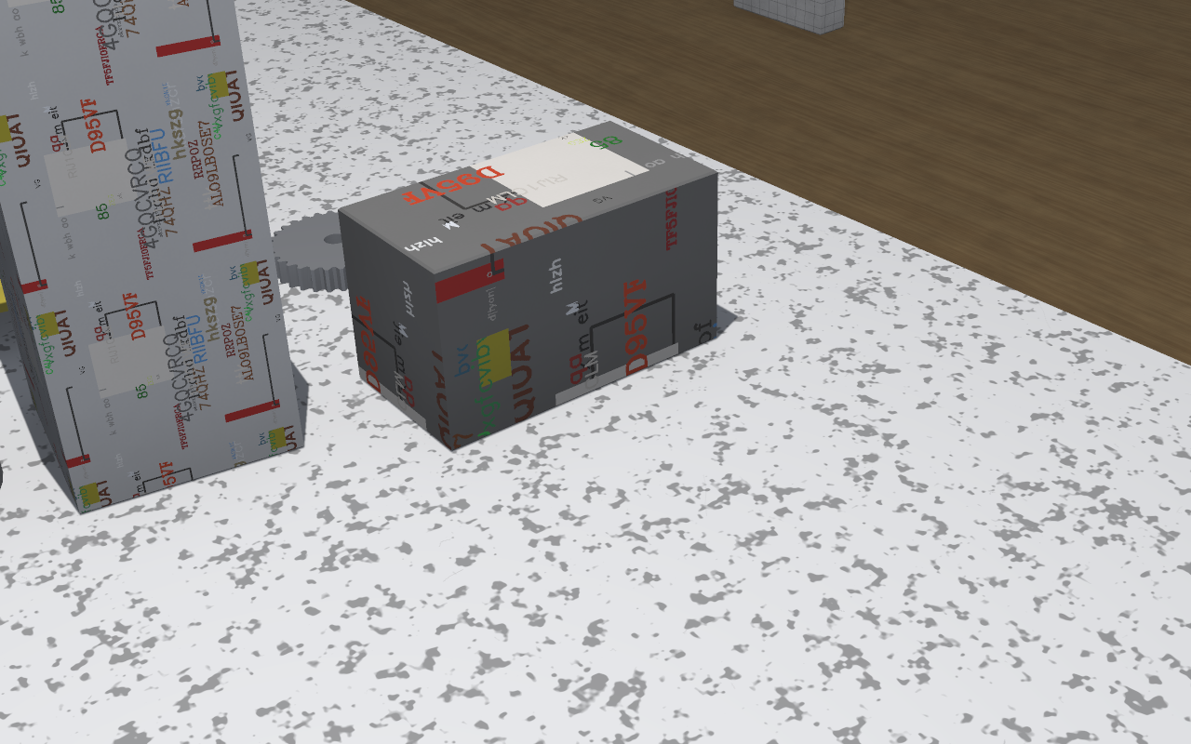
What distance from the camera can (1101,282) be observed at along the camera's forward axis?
2200mm

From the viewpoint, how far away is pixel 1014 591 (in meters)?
0.449

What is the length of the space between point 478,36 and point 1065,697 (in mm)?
2884

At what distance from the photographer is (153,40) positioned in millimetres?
439

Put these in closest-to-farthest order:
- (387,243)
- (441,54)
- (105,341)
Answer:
(105,341) → (387,243) → (441,54)

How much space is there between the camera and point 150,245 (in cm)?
46.6

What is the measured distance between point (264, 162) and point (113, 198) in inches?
11.10

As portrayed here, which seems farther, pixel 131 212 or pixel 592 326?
pixel 592 326

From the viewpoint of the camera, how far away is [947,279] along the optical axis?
611 mm

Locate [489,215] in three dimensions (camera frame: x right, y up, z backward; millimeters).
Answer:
(-35, 52, -517)

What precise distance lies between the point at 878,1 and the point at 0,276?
2.959 meters

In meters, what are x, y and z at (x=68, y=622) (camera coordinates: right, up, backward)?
(-0.153, -0.073, -0.451)

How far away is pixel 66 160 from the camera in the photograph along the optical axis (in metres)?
0.442

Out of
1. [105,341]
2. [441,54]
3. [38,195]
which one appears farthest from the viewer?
[441,54]

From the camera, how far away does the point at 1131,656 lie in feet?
1.393

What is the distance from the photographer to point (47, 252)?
1.482 feet

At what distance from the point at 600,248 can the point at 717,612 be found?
0.139 metres

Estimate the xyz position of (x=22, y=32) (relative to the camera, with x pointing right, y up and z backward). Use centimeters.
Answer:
(-15.5, 9.2, -42.1)

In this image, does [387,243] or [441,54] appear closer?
[387,243]

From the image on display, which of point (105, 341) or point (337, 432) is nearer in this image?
point (105, 341)

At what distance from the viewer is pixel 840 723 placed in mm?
407

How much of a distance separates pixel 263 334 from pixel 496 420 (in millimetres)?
83
